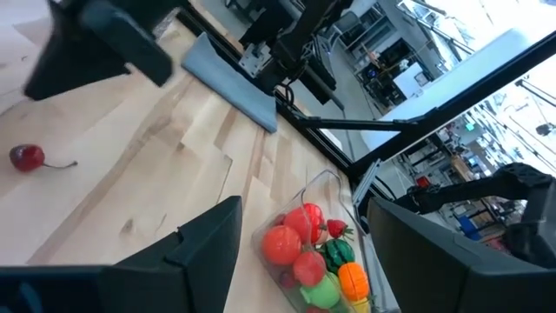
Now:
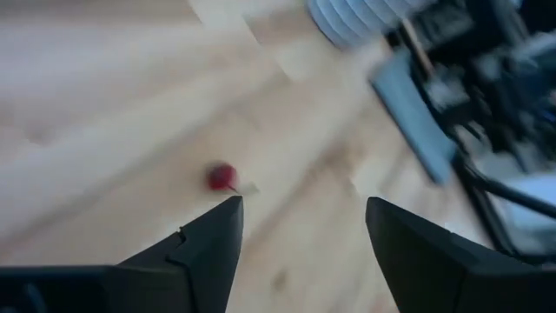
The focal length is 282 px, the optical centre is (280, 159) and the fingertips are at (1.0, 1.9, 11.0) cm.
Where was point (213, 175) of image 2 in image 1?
[16, 157]
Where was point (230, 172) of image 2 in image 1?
[36, 152]
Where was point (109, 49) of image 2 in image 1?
out of view
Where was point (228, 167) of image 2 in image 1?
[34, 147]
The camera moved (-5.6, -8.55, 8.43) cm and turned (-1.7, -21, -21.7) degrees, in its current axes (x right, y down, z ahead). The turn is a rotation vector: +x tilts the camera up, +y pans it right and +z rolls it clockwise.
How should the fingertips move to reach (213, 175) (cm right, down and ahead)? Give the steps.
Same point in image 1: (16, 157)
Lens distortion: small
Without the rotation = (16, 157) rotated by (1.7, 21, 21.7) degrees = (179, 89)
Parallax in y = 89 - 175 = -86 px
Pixels from centre = 89 - 159 = -70 px
Depth = (focal length * move down - pixels from centre * move ahead) / parallax = (282 * (-8.55) - (-70) * 8.43) / (-86) = (-2411.1 - (-590.1)) / (-86) = -1821 / (-86) = 21.2 cm
Right of the camera = (x - centre x) * depth / focal length = (213 - 280) * 21.2 / 282 = -5.0 cm
Down from the camera = (y - centre y) * depth / focal length = (175 - 159) * 21.2 / 282 = 1.2 cm
Offset = (right, down, depth) - fingertips = (-5.0, 1.2, 21.2) - (1.0, 1.9, 11.0) = (-6.0, -0.7, 10.2) cm
Between the fingers? no
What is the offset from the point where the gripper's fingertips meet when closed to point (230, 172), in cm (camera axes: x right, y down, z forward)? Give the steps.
Same point in image 1: (36, 152)
Lens distortion: small
Without the rotation = (36, 152) rotated by (1.7, 21, 21.7) degrees = (192, 90)
Parallax in y = 90 - 172 = -82 px
Pixels from centre = 90 - 159 = -69 px
Depth = (focal length * move down - pixels from centre * move ahead) / parallax = (282 * (-8.55) - (-69) * 8.43) / (-82) = (-2411.1 - (-581.67)) / (-82) = -1829.43 / (-82) = 22.3 cm
Right of the camera = (x - centre x) * depth / focal length = (230 - 280) * 22.3 / 282 = -4.0 cm
Down from the camera = (y - centre y) * depth / focal length = (172 - 159) * 22.3 / 282 = 1.0 cm
Offset = (right, down, depth) - fingertips = (-4.0, 1.0, 22.3) - (1.0, 1.9, 11.0) = (-5.0, -0.9, 11.3) cm
Between the fingers? no
